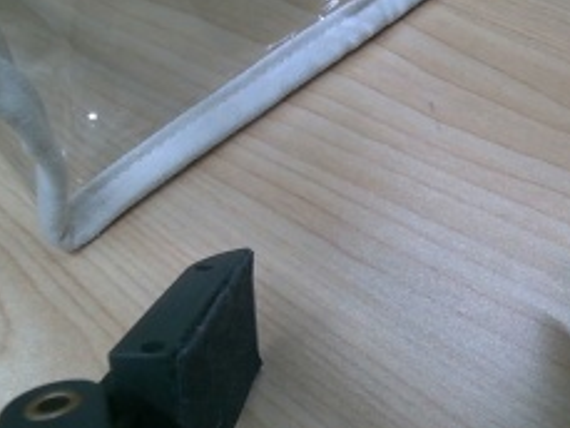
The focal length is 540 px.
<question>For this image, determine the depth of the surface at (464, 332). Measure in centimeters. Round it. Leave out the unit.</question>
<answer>10</answer>
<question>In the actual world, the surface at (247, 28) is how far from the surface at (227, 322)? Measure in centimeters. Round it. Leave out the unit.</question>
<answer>11</answer>
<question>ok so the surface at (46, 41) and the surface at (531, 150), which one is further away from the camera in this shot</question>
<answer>surface at (46, 41)</answer>
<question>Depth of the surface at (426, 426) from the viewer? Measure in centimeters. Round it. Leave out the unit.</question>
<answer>10</answer>
